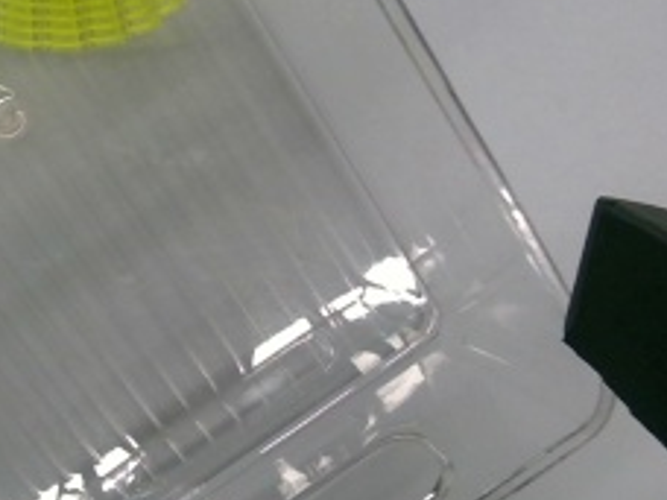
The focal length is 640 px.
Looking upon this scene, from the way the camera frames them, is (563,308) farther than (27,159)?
Yes

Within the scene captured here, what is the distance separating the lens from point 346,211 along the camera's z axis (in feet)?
0.647

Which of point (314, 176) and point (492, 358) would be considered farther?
point (492, 358)

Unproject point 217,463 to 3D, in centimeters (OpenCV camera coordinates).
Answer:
(-3.6, 6.7, 19.4)

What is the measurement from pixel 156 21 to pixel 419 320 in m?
0.120

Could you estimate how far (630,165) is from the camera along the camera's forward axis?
224 mm

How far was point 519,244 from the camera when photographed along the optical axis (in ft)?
0.709

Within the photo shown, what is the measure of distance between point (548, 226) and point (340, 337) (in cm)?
7.7

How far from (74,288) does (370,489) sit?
115 millimetres

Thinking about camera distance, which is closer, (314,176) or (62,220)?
(62,220)

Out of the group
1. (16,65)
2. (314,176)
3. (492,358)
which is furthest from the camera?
(492,358)

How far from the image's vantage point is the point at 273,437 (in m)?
0.199

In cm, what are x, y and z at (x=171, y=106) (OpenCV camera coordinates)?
(-4.7, -4.1, 17.8)

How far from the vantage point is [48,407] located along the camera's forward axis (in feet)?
0.579

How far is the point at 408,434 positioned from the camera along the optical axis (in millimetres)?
212

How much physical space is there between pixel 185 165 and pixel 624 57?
144 mm

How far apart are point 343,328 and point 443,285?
0.035 meters

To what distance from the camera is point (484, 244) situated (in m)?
0.212

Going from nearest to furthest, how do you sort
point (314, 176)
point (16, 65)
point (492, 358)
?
point (16, 65) < point (314, 176) < point (492, 358)

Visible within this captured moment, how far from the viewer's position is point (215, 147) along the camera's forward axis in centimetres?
18.3

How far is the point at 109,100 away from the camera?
173mm

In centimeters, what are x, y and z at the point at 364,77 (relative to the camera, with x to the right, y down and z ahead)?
(0.8, -5.1, 19.4)

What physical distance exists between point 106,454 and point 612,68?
0.199 m
